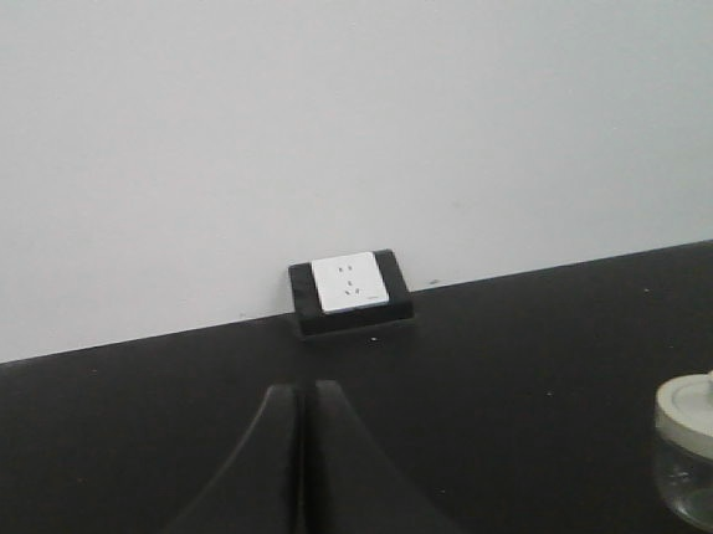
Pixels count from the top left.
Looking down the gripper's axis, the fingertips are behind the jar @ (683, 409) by two hundred twenty-three millimetres.
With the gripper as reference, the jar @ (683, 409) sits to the right.
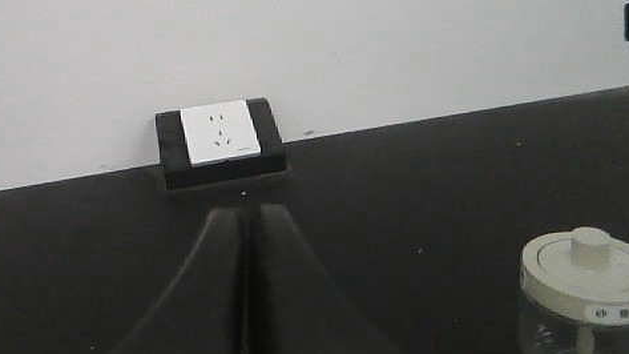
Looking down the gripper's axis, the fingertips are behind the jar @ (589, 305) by two hundred one millimetres.
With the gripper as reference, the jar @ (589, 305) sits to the right.
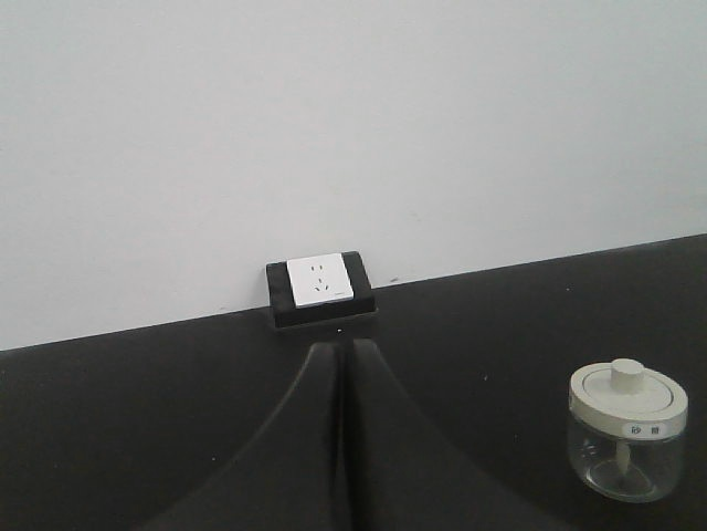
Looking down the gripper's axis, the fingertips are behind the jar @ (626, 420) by two hundred two millimetres.
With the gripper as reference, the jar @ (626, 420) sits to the right.
